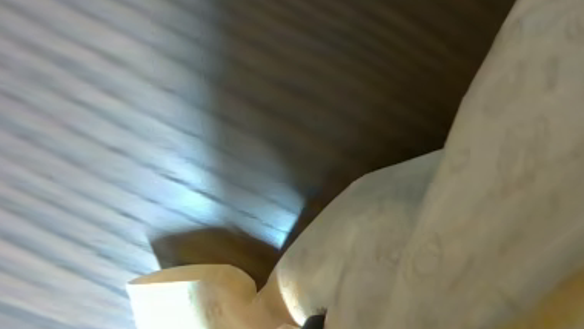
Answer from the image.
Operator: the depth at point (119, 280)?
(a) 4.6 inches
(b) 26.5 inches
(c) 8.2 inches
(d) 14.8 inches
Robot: (a)
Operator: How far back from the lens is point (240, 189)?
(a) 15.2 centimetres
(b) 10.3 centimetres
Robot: (b)
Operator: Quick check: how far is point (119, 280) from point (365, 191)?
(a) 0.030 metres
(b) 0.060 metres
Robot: (b)
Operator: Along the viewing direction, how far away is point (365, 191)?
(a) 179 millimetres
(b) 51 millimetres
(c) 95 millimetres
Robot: (c)
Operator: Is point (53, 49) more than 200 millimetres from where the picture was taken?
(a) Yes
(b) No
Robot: (b)
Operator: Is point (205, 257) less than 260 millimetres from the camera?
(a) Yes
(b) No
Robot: (a)
